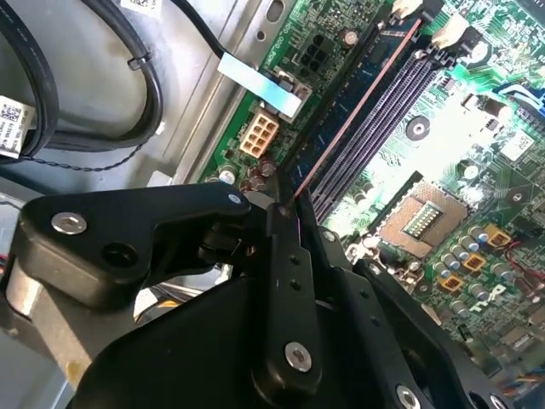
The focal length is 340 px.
Which one is closer to the lens, the spot at column 513, row 134 or the spot at column 73, row 210, in this image?
the spot at column 73, row 210
Please tell me the depth of the spot at column 225, row 110 as seen from the camera.
16.4 cm
What distance is the spot at column 542, row 138 from the camera at?
16.9 cm
How far is the spot at column 478, row 347 from me, looking through this camera?
23.7 cm
Can you see whether the spot at column 91, row 187 or the spot at column 389, row 60 is farther from the camera?
the spot at column 91, row 187
